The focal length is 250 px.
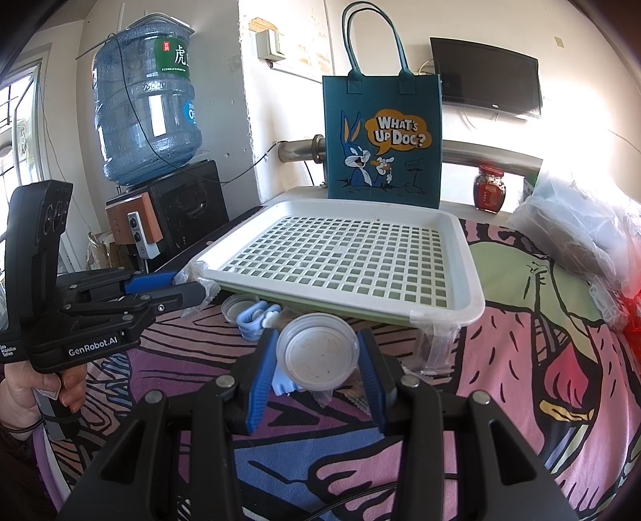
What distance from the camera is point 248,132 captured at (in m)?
0.51

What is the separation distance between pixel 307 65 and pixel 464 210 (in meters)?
0.72

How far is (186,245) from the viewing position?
1.576 ft

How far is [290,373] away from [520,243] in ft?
1.39

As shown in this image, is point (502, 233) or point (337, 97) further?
point (337, 97)

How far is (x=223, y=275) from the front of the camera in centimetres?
23.8

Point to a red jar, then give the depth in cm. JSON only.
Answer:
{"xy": [488, 192], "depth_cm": 43.0}

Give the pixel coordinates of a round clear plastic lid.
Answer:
(318, 353)

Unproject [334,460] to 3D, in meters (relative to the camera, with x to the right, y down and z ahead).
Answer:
(0.010, 0.116, 0.117)

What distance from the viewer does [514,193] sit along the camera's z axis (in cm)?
118.0

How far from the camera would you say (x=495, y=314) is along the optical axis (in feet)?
0.67

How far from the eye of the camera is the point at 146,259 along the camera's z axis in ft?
1.55

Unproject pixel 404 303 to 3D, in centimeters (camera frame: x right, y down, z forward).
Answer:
(6.7, 2.5, 18.1)

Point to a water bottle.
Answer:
(144, 108)

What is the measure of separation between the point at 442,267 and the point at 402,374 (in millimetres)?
219

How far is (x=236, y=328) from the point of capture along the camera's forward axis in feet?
0.74

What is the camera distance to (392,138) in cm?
44.7

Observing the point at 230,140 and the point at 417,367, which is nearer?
the point at 417,367

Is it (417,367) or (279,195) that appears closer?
(417,367)

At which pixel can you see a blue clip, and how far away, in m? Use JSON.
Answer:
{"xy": [256, 316], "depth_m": 0.217}

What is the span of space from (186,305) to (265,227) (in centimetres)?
25.9
